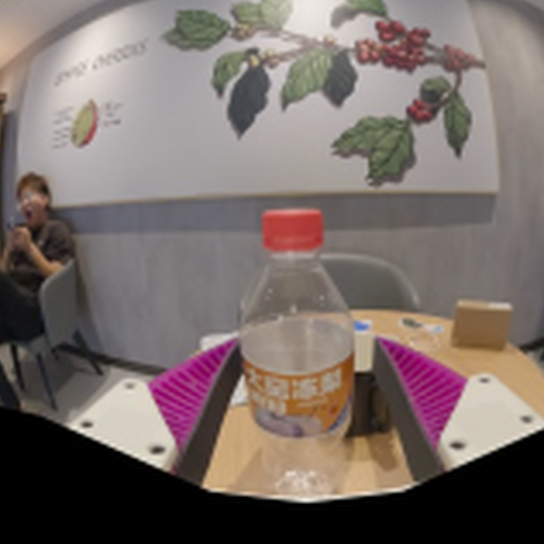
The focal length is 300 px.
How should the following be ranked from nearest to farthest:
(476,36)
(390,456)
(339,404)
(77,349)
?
(339,404), (390,456), (476,36), (77,349)

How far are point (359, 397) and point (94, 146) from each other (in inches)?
66.51

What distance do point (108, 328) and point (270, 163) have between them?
139.8cm

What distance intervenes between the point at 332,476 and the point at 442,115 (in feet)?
4.807

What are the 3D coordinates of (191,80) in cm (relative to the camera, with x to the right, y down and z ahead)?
(-41.6, -88.5, 118.9)

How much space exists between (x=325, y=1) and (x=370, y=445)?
1668 millimetres

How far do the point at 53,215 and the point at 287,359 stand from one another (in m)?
1.991

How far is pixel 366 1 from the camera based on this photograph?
38.38 inches

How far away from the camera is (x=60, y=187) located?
141.7 centimetres

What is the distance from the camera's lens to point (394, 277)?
1075 millimetres

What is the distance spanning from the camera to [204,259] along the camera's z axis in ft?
4.795

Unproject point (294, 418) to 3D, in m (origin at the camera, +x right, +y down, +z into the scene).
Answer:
(0.010, 0.080, 0.150)

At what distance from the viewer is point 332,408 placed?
0.503 ft

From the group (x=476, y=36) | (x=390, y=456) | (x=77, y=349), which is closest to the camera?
(x=390, y=456)

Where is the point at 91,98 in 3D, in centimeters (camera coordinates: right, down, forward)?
(-107.2, -91.6, 125.6)

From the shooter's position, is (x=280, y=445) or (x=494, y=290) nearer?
(x=280, y=445)

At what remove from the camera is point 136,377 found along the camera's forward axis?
1.693 m

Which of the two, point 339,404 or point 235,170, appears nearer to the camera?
point 339,404

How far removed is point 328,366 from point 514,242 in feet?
5.594

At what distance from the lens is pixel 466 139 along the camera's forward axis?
3.651 feet

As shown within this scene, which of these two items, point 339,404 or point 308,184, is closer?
point 339,404

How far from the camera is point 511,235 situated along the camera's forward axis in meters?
1.243

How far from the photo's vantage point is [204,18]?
3.570ft
